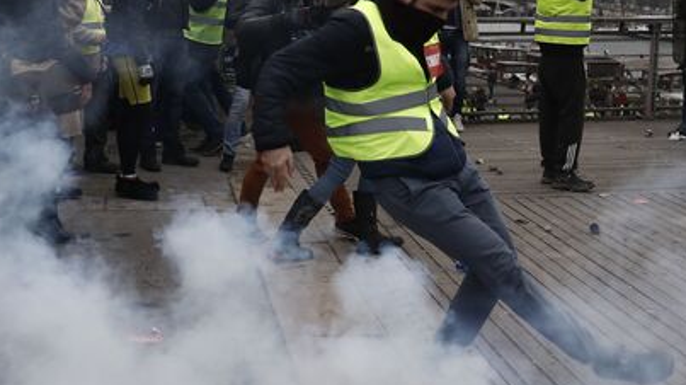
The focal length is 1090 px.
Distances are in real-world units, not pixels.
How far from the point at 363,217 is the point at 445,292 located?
0.99 metres

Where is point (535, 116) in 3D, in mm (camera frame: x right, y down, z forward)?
(2214, -871, 12498)

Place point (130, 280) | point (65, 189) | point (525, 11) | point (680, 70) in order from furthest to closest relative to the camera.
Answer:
point (525, 11)
point (680, 70)
point (65, 189)
point (130, 280)

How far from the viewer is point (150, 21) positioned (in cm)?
802

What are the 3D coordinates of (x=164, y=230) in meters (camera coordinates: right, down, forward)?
(-1.10, 0.23, 6.80)

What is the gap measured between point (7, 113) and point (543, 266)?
3110 millimetres

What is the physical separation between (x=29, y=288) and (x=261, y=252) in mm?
1519

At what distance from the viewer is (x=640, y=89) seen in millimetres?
12854

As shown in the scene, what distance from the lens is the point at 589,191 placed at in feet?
27.2

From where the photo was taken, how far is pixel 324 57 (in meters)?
3.92

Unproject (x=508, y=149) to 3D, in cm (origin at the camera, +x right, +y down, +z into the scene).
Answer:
(159, -42, 1047)

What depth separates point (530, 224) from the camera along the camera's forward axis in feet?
23.8

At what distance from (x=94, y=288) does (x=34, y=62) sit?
152 centimetres

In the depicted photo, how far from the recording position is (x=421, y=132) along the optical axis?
4.00 metres

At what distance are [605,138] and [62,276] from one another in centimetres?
706

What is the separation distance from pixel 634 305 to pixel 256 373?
2.12 m

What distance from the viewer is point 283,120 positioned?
4066 mm

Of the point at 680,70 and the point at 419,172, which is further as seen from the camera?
the point at 680,70

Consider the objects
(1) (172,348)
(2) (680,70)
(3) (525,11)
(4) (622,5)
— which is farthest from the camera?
(4) (622,5)

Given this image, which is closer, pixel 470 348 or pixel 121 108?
pixel 470 348

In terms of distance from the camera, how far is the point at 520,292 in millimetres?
4082

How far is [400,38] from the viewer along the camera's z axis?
400 cm

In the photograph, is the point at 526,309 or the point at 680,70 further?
the point at 680,70
